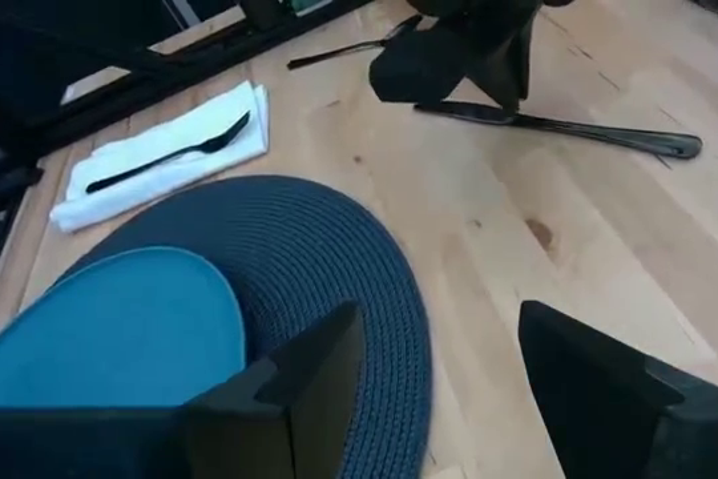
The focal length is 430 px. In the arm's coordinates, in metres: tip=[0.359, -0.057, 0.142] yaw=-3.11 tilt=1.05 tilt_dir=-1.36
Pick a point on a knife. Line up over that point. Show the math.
Knife: pixel (571, 127)
Where the gripper would land: (504, 445)
Offset right in the picture ≈ 0.084 m
Offset up in the picture ≈ 0.216 m
Picture right, in the arm's axes = (cos(yaw), sin(yaw)) = (cos(-3.11), sin(-3.11)) = (-1.000, -0.032)
Picture up, in the arm's axes = (-sin(yaw), cos(yaw)) = (0.032, -1.000)
Move = offset right × picture right + offset up × picture up = 0.084 × (-1.000, -0.032) + 0.216 × (0.032, -1.000) = (-0.077, -0.219) m
New position = tip + move = (0.359, -0.057) + (-0.077, -0.219) = (0.282, -0.276) m
Length of the move = √((-0.077)² + (-0.219)²) = 0.232 m
Lined up to begin with (within 0.02 m)? 0.232 ≥ 0.02, so no
